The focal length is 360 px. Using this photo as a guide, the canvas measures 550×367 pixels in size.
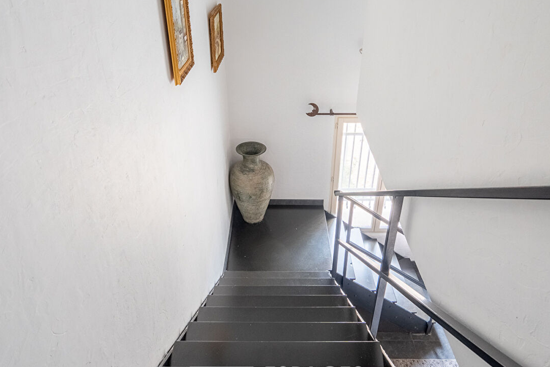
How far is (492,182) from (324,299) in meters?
1.62

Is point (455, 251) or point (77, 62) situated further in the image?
point (455, 251)

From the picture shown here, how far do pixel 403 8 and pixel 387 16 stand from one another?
1.01 ft

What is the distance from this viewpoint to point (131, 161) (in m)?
1.27

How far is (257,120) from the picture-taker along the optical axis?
416 centimetres

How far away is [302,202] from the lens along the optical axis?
15.6 feet

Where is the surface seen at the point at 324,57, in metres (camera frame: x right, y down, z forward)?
(0.54, -1.37, 3.76)

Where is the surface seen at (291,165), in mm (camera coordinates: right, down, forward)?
(220, -235, 4477)

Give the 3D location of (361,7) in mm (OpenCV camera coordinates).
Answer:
(884, -1783, 3493)

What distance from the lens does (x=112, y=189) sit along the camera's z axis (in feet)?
3.68

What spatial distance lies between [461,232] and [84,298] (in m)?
1.14

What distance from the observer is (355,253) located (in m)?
2.35

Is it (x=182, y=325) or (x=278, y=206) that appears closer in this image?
(x=182, y=325)

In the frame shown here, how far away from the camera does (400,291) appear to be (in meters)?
1.45

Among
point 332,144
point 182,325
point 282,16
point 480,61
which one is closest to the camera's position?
point 480,61

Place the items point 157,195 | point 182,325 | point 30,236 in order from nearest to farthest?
point 30,236, point 157,195, point 182,325

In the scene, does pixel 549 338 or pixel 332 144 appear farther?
pixel 332 144

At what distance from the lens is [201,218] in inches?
97.3

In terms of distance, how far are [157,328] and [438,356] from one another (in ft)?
7.43

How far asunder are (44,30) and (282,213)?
13.0 feet

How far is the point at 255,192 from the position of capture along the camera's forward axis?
4.00m

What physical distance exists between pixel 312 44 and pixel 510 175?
3159 mm

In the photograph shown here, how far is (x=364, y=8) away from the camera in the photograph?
3502mm
